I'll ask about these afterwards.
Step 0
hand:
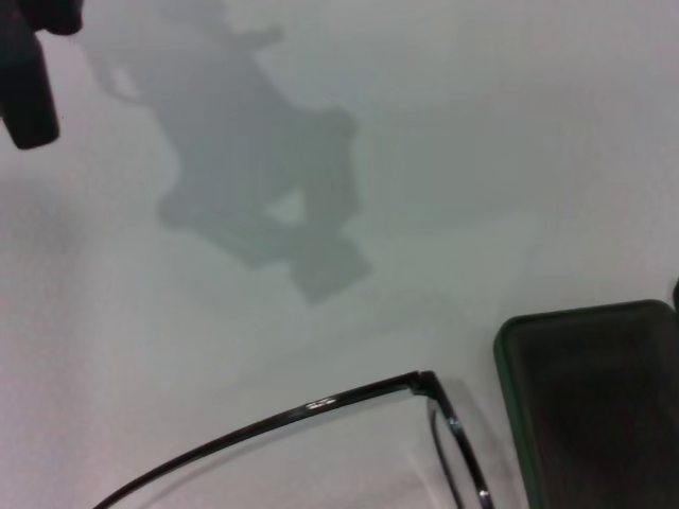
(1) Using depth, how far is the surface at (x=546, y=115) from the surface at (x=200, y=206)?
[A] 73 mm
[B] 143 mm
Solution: B
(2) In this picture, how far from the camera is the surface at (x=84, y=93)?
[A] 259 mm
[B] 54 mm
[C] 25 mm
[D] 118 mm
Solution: A
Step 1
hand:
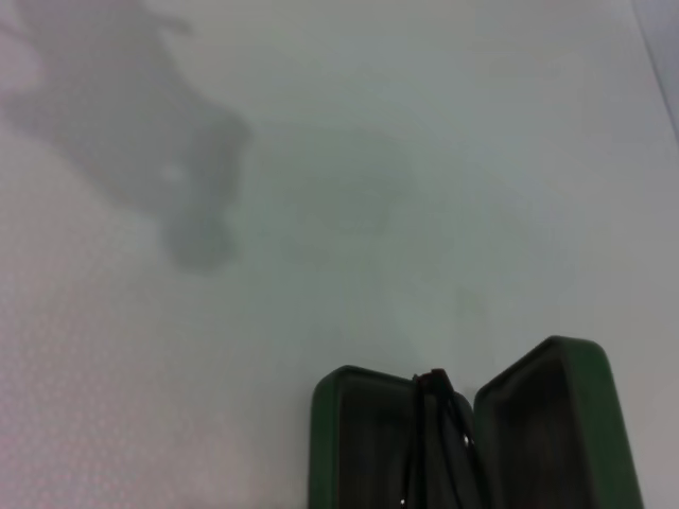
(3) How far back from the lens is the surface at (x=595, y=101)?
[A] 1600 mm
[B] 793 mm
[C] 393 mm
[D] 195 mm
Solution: C
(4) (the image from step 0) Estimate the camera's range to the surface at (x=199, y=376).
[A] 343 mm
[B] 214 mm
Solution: B
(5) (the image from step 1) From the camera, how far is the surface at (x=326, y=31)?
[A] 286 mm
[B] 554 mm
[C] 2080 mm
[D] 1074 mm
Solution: A
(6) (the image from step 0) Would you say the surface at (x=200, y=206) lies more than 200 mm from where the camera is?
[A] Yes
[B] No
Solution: A
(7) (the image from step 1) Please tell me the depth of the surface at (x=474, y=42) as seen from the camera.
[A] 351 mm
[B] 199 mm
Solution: A
